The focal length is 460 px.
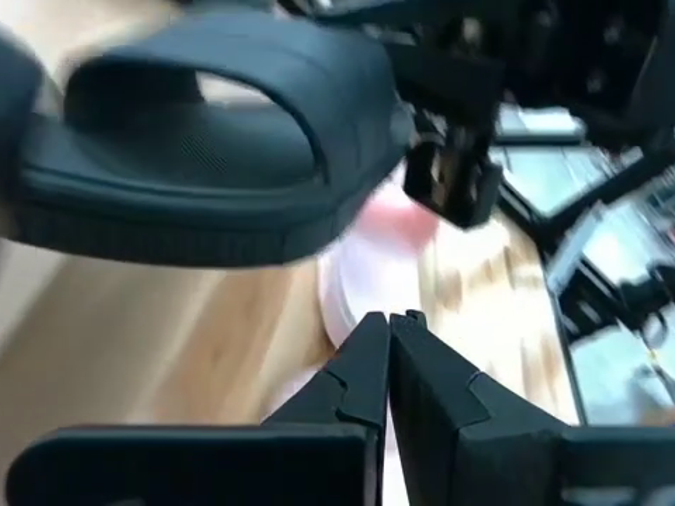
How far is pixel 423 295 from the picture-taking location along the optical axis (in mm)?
420

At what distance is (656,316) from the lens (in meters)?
0.77

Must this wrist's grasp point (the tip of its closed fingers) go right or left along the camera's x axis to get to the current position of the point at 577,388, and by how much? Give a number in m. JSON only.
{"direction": "right", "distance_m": 0.268}

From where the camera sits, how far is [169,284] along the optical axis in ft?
0.84

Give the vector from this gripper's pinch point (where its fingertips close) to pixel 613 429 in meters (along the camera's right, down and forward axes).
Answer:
(0.009, -0.005, -0.072)

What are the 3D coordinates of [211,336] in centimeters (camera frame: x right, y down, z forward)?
(-7.0, 4.6, 25.5)

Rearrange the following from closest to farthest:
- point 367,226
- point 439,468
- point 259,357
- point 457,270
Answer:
point 439,468
point 259,357
point 367,226
point 457,270

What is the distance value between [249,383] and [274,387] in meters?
0.02

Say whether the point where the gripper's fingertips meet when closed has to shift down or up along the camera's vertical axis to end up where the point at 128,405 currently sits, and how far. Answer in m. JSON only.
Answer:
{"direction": "down", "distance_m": 0.049}

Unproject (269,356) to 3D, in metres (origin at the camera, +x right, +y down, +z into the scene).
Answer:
(-0.040, 0.061, 0.272)

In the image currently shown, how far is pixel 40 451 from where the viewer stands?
0.04 metres

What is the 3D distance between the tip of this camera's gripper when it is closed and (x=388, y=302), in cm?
23.8

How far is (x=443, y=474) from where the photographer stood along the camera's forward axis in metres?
0.07

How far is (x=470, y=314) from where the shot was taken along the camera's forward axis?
45.7 cm

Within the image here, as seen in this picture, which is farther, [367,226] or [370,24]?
[367,226]

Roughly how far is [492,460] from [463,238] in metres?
0.52

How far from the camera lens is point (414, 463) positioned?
82 millimetres

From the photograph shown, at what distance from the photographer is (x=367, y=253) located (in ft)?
1.20

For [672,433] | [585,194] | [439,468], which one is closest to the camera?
[672,433]

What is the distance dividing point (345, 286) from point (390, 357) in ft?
0.78

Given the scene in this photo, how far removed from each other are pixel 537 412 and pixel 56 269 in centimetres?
22.8

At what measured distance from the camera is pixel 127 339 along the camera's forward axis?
0.736ft

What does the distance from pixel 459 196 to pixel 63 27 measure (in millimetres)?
287

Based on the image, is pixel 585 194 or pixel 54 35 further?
pixel 585 194

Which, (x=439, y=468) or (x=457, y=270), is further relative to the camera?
(x=457, y=270)

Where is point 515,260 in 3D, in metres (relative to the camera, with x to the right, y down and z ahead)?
(0.247, 0.011, 0.623)

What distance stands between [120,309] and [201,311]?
0.04m
